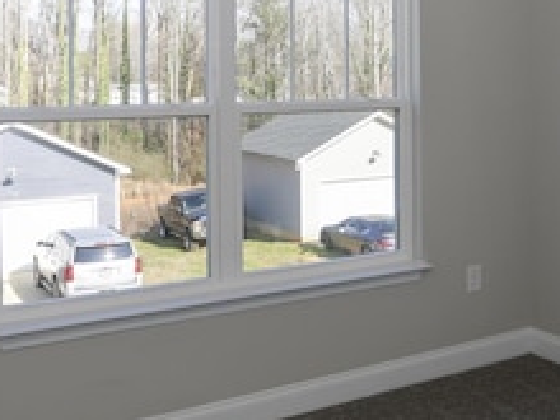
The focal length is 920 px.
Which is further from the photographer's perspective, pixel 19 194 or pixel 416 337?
pixel 416 337

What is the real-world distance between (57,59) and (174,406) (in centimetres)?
131

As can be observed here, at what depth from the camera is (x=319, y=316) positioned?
3.79 meters

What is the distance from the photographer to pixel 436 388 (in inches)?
155

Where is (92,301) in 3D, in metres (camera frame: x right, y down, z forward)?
(-0.65, 0.32, 3.42)

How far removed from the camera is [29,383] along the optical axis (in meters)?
3.28

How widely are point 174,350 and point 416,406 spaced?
100 centimetres

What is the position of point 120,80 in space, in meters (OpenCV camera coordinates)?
(-0.55, -0.47, 3.40)

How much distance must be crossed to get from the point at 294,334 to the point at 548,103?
1550mm

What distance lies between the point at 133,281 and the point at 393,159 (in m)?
1.23

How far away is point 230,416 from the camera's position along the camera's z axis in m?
3.61

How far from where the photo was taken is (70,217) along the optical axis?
11.1ft

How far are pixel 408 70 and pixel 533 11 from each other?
0.69 meters

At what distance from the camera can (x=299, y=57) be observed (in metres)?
3.75

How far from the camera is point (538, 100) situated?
13.5 feet

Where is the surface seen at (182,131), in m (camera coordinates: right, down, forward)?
(-0.35, -0.30, 3.54)

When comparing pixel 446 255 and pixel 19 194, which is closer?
pixel 19 194

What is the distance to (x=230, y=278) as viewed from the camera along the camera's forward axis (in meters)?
3.66

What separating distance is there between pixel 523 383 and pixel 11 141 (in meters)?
2.27

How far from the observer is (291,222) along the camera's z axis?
380cm

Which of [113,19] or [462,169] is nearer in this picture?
[113,19]
